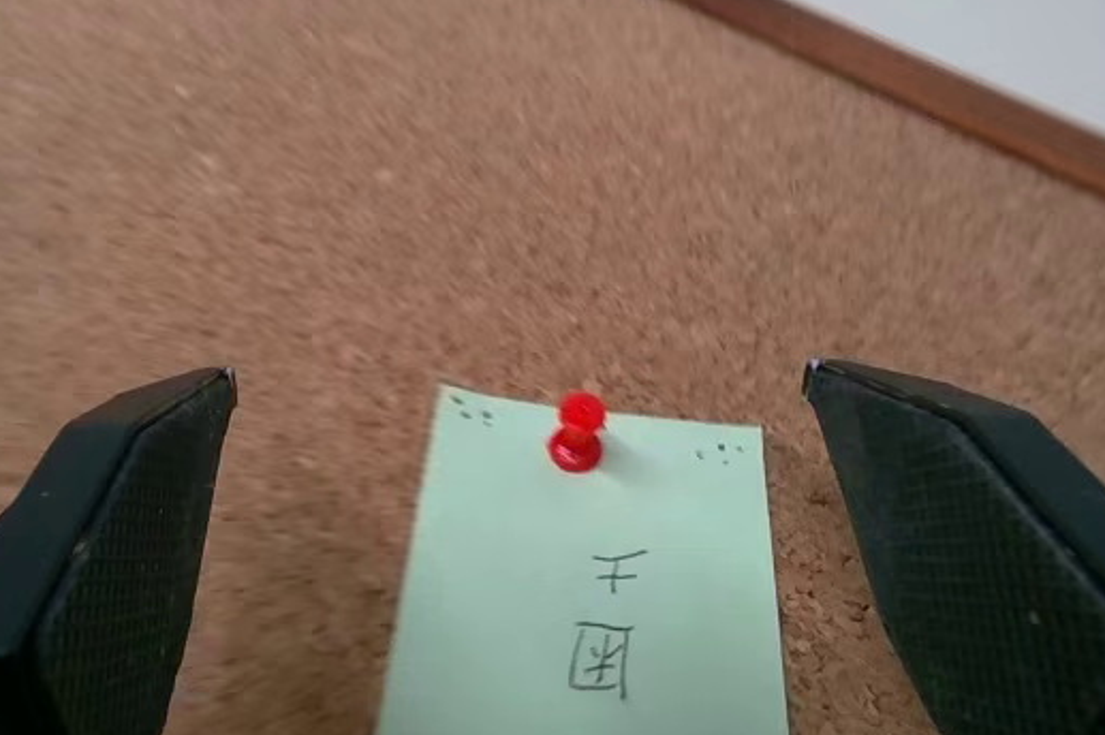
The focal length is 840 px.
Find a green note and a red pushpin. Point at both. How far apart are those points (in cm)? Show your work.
Green note: at (590, 659), depth ≈ 10.9 cm
Red pushpin: at (578, 432), depth ≈ 11.8 cm
Difference across the image ≈ 2.8 cm
Depth difference = 11.8 − 10.9 = 0.9 cm
Straight-line distance = √(difference across the image² + depth difference²) = √(2.8² + 0.9²) = 2.9 cm
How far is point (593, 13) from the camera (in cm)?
20.3
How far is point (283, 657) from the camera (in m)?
0.108
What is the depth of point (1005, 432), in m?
0.074
